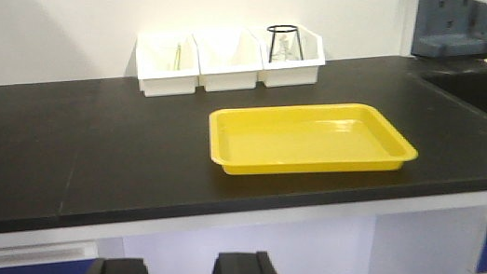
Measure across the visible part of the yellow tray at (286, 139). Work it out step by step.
Physical size ≈ 33.0 cm
Endpoints: (211, 141), (401, 136)
Apparent size = √((401 - 211)² + (141 - 136)²) = 190 px
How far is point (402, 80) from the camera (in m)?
1.165
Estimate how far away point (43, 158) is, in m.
0.892
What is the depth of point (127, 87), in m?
1.275
